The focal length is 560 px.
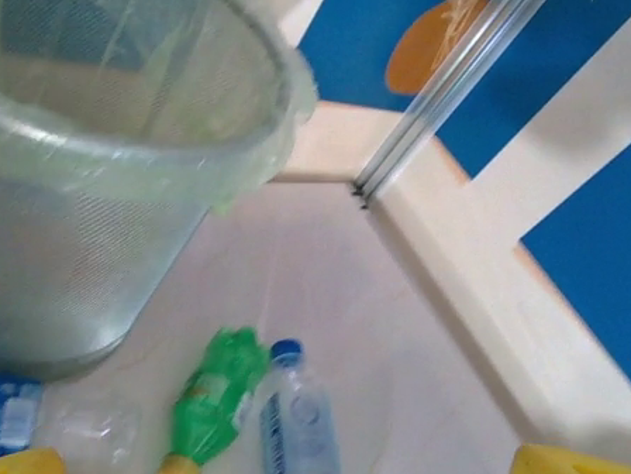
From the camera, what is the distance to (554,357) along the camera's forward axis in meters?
0.74

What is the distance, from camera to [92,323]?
1.249ft

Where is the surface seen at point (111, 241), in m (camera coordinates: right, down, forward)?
(-0.114, 0.003, 0.304)

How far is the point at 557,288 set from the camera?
735 mm

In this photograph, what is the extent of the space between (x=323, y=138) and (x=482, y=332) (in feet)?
1.19

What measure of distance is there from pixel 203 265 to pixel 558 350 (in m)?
0.47

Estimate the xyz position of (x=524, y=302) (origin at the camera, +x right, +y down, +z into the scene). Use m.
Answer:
(0.284, 0.090, 0.769)

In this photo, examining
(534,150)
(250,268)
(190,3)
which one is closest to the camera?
(190,3)

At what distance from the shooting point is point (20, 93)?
1.510 ft

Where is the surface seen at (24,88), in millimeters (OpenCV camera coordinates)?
(-246, -126, 459)

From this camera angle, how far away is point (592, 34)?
0.70 metres

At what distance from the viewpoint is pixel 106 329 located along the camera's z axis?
403mm

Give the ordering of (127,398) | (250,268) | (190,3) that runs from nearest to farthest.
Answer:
(190,3), (127,398), (250,268)

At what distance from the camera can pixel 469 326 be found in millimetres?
831

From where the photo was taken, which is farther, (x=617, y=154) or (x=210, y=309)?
(x=617, y=154)

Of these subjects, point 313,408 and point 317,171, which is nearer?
point 313,408

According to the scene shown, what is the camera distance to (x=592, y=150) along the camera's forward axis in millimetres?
700

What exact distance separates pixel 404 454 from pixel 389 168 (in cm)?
46.7

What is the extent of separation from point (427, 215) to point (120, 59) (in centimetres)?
55.1

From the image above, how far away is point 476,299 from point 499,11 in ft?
1.28

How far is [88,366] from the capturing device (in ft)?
1.43

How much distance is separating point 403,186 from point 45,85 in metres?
0.58

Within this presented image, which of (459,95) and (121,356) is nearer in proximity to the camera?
(121,356)
